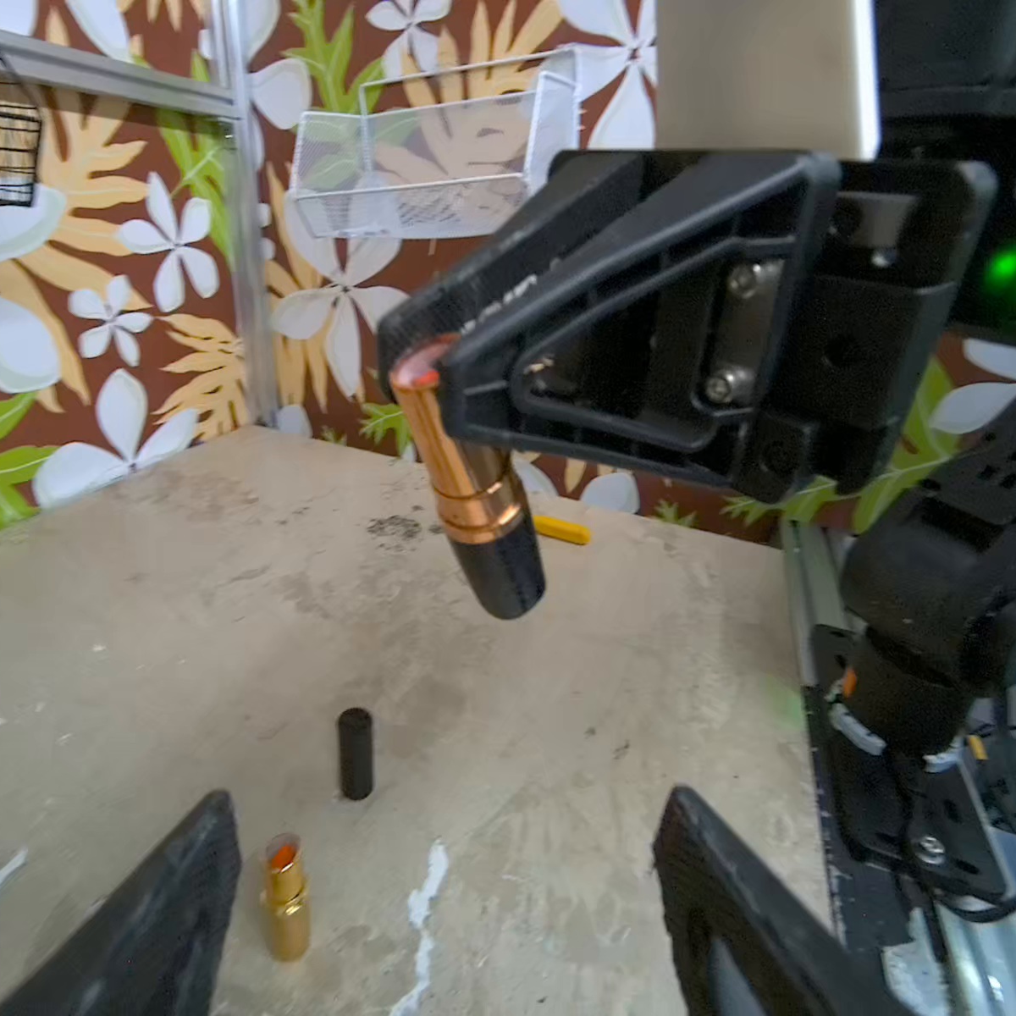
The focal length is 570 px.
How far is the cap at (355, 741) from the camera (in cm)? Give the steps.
Physical span: about 5.2 cm
Opposite edges: (355, 708), (355, 801)
Span in pixels = 801 - 708 = 93 px
Depth = focal length * physical span / span in pixels = 570 * 5.2 / 93 = 31.9 cm
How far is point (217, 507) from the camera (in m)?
0.613
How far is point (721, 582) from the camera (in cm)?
53.4
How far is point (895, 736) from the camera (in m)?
0.347
